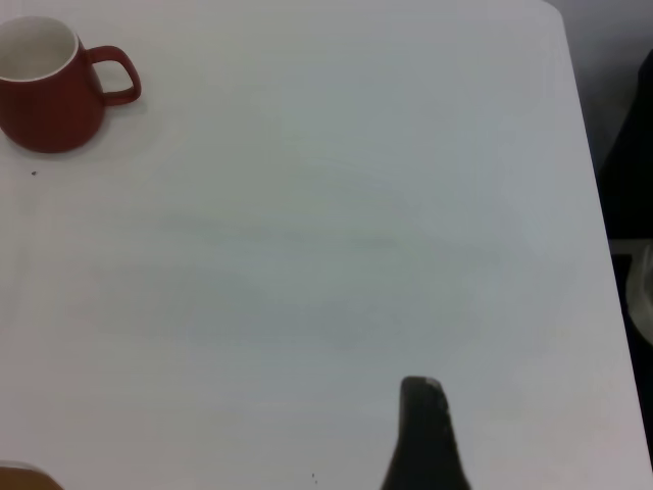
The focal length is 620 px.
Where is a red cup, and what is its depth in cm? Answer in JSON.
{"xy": [53, 101], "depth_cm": 50.3}
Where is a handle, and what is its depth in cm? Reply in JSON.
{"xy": [103, 53], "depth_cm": 53.5}
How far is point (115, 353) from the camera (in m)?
0.472
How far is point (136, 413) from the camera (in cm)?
45.1
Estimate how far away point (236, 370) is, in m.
0.471
